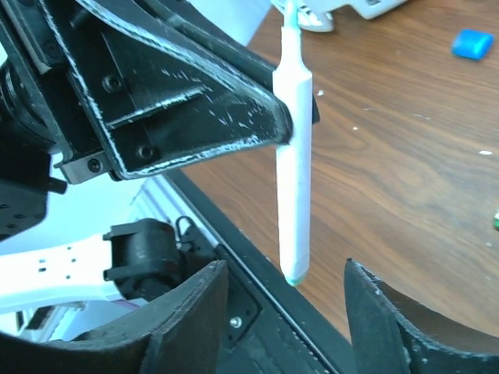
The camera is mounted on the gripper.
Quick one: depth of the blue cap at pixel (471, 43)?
Estimated at 0.357 meters.
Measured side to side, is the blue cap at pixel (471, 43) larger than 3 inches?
no
